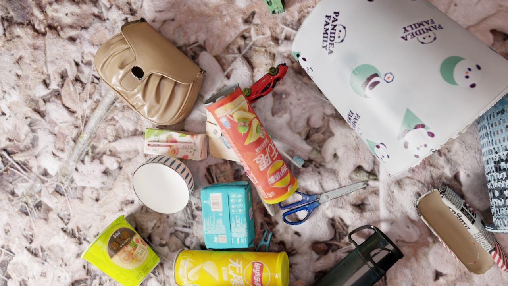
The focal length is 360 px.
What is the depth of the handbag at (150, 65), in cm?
69.8
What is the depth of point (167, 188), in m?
0.678
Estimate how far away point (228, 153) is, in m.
0.684
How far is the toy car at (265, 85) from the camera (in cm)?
67.6
